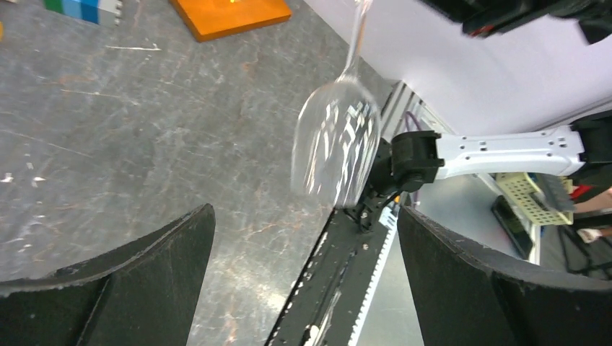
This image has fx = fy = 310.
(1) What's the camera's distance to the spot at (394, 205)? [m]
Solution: 0.615m, roughly.
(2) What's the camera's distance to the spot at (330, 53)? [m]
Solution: 0.666m, roughly.
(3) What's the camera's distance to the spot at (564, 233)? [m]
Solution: 2.647m, roughly.
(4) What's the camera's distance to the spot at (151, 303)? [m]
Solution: 0.088m, roughly.
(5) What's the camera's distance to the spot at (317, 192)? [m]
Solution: 0.246m, roughly.
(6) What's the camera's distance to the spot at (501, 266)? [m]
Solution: 0.077m, roughly.
